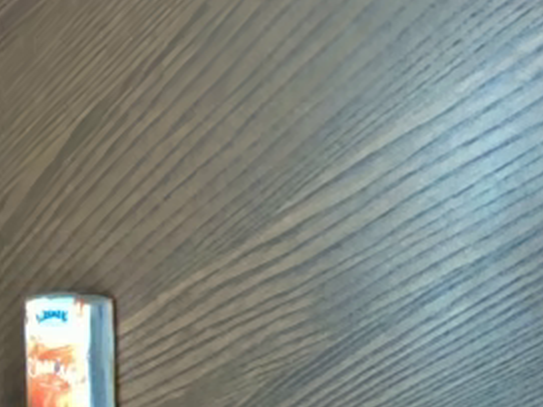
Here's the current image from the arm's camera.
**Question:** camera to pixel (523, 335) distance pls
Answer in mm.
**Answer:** 288 mm.

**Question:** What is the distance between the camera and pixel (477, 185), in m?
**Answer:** 0.295 m.

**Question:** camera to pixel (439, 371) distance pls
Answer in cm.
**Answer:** 30.6 cm.

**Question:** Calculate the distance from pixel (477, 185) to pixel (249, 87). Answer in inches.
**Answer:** 5.1 in.

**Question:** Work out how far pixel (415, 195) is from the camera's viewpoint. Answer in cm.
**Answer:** 30.8 cm.

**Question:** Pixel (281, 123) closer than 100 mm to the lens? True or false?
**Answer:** False.

